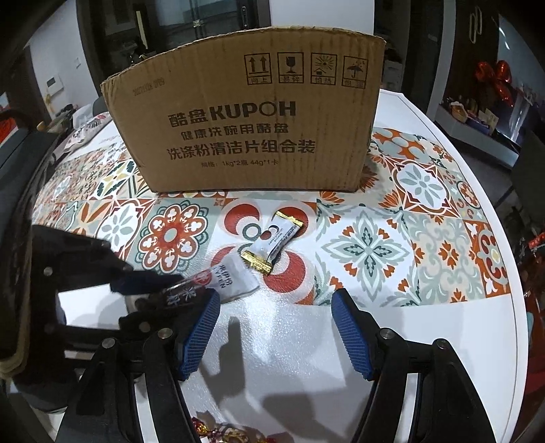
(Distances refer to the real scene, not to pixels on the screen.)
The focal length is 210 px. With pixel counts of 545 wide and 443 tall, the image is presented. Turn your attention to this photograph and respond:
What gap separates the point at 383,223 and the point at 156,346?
0.196 m

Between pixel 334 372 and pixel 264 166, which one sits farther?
pixel 264 166

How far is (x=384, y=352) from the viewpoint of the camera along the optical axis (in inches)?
2.64

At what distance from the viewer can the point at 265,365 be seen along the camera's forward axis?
0.400 feet

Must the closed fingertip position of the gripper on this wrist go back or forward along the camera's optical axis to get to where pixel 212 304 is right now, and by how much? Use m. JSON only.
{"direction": "back", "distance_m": 0.023}

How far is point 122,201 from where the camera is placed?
22.8 cm

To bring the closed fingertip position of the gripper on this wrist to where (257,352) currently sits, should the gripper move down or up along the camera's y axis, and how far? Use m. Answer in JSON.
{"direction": "down", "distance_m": 0.044}

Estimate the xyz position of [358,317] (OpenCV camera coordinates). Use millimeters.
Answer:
(39, 39, 88)

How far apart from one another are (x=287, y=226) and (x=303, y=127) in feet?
0.273

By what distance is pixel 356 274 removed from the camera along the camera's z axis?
155mm

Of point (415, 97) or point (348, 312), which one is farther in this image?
point (415, 97)

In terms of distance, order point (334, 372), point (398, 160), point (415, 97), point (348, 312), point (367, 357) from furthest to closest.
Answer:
1. point (415, 97)
2. point (398, 160)
3. point (334, 372)
4. point (348, 312)
5. point (367, 357)

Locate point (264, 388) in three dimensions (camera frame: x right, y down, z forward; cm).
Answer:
(-0.7, 10.2, 11.3)

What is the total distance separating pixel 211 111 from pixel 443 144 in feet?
1.258

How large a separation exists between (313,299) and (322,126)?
130mm

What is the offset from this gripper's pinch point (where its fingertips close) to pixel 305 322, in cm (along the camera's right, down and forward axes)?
(2.0, 2.5, 0.8)

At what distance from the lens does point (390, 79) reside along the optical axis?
2210 mm

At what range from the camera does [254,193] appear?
0.689 feet

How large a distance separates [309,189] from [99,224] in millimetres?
272

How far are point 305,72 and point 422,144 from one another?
10.82 inches

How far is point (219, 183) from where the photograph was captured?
8.06 inches

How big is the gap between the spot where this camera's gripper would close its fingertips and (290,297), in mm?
24

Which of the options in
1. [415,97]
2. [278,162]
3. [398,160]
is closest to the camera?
[278,162]

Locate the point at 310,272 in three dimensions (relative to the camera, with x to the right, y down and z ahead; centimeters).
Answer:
(2.7, 2.9, 15.9)

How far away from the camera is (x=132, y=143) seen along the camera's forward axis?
0.156 metres

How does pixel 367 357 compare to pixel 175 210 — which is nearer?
pixel 367 357

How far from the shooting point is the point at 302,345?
0.129 m
